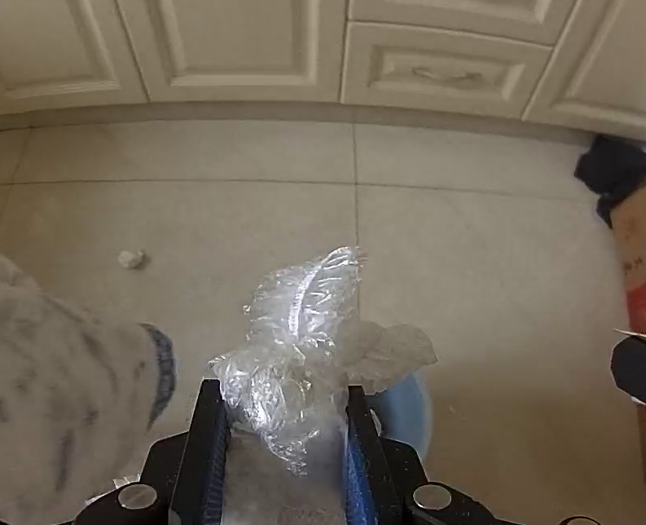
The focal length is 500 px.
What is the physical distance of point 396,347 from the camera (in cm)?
14.0

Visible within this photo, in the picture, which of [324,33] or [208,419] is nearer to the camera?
[208,419]

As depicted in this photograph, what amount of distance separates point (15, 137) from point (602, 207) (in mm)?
1402

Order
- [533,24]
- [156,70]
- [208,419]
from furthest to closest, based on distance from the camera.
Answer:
[156,70] > [533,24] > [208,419]

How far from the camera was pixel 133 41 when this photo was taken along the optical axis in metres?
0.839

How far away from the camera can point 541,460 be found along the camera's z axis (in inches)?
31.80

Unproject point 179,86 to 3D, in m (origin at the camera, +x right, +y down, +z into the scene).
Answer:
(-0.287, -0.360, 0.957)

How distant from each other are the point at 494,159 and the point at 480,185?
8.9 centimetres

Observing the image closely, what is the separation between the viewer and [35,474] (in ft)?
0.557

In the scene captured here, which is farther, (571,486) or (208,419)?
(571,486)

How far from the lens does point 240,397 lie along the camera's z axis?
0.119 meters

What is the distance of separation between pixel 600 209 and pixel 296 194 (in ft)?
2.268

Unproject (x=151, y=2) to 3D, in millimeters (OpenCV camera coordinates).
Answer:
(-288, -455, 755)

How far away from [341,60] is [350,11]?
11.9cm

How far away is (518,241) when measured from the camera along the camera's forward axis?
0.994 meters

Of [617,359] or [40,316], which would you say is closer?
[617,359]

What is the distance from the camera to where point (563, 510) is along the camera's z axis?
30.23 inches

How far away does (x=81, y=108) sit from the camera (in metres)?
1.009

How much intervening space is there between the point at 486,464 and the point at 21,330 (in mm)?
799

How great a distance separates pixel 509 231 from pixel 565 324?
22.3 centimetres

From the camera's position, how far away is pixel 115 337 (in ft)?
0.989

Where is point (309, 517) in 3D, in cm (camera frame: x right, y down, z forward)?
(-0.2, 5.9, 10.7)

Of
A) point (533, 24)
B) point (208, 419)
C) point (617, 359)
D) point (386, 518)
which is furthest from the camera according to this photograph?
point (533, 24)
